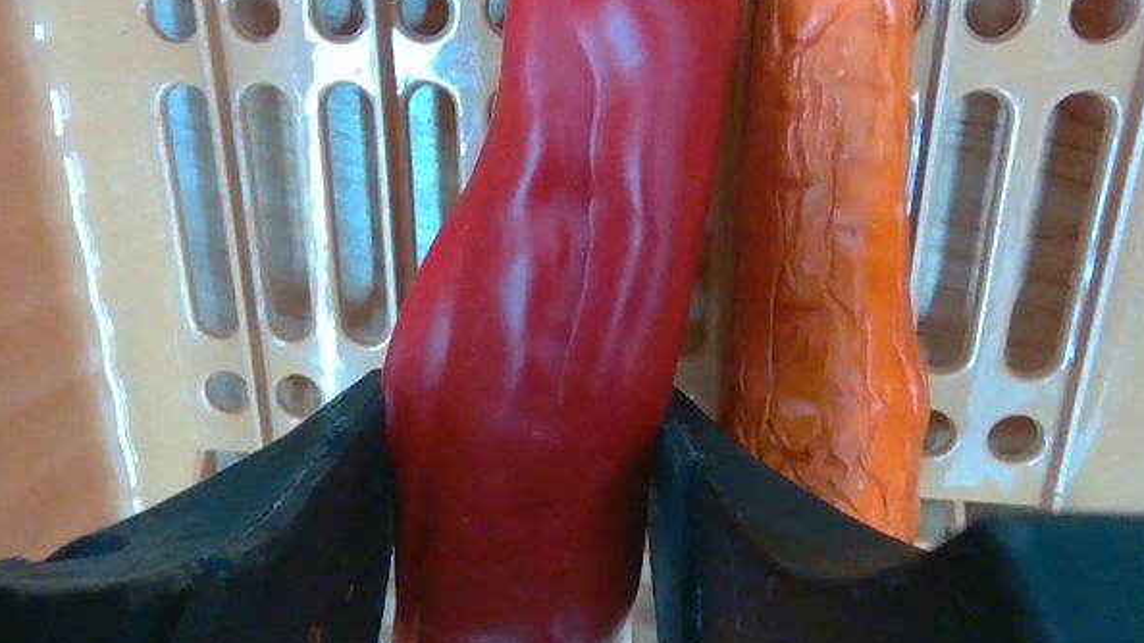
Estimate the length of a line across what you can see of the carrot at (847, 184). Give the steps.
Physical size ≈ 2.4 cm
Edges: (741, 177), (906, 188)
Size in the image = √((906 - 741)² + (188 - 177)²) = 165 px
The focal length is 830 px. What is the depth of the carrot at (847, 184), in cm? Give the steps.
Distance from the camera = focal length × physical size / size in the image = 830 × 2.4 / 165 = 12.1 cm
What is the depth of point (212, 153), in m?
0.158
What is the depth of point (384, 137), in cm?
15.2
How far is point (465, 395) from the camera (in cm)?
11.4
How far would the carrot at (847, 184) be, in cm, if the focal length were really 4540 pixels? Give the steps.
Distance from the camera = focal length × physical size / size in the image = 4540 × 2.4 / 165 = 66.0 cm
